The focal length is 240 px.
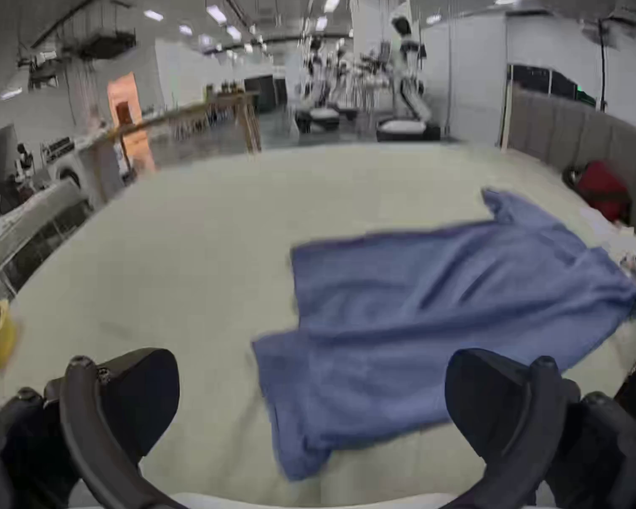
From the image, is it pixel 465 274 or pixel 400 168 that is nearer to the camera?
pixel 465 274

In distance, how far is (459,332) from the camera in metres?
0.26

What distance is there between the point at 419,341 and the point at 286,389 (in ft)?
0.52

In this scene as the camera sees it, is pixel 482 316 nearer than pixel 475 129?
Yes

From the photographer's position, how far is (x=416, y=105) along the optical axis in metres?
2.15

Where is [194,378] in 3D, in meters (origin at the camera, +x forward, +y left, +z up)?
(0.234, 0.142, -0.148)

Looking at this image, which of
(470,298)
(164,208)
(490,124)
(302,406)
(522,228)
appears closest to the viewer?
(302,406)

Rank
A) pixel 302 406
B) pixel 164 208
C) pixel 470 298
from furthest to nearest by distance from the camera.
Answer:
pixel 164 208 > pixel 470 298 > pixel 302 406

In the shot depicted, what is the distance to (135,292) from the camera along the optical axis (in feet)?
1.14

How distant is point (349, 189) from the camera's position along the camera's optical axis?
624mm

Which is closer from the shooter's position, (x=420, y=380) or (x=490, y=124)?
(x=420, y=380)

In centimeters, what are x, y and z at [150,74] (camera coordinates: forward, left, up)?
(409.2, 450.5, 474.0)

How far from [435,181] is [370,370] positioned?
61.8 cm

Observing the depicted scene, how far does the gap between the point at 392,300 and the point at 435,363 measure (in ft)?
0.34

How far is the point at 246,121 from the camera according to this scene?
1.60 metres

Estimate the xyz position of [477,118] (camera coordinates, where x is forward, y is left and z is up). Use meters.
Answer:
(2.227, -2.024, 1.647)

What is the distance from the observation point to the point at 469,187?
1.981 feet

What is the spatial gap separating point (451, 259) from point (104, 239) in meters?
0.87

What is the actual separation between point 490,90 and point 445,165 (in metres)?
2.42

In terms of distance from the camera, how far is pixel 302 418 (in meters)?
0.20

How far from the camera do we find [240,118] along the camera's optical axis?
1.57m

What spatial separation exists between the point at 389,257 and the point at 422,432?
0.27 m

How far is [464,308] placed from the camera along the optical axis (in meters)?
0.28
